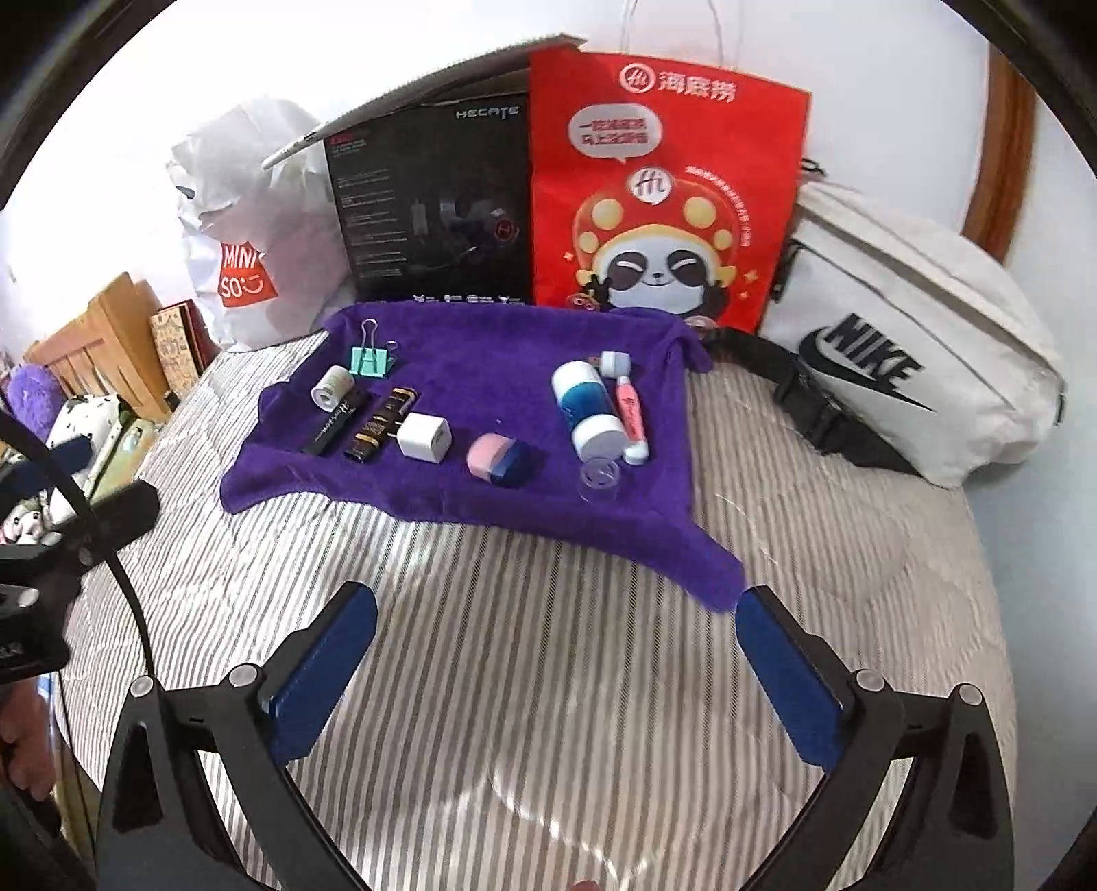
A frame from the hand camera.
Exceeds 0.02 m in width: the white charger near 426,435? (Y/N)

Y.

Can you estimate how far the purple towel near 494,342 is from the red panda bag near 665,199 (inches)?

About 8.0 in, straight-line.

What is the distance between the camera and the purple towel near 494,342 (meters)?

Looks like 0.380 m.

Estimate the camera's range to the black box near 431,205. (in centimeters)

Around 33.6 cm.

